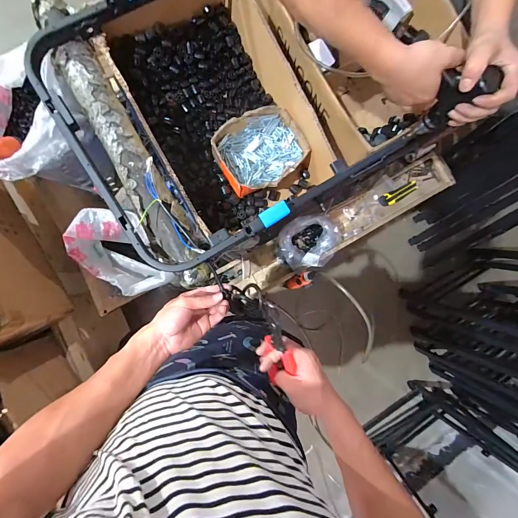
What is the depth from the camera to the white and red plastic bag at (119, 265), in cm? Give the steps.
Edge pixels: (79, 211), (157, 288)
True size across the line of sight: about 25.7 cm
Apparent size = sqrt((157 - 79)^2 + (288 - 211)^2) = 110 px
Focal length: about 310 px
Distance from the camera = focal length * true size / apparent size = 310 * 25.7 / 110 = 72.4 cm
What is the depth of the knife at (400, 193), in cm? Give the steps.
Edge pixels: (379, 203), (417, 185)
True size across the line of sight: about 13.4 cm
Apparent size = sqrt((417 - 379)^2 + (203 - 185)^2) = 42 px
Distance from the camera = focal length * true size / apparent size = 310 * 13.4 / 42 = 98.9 cm
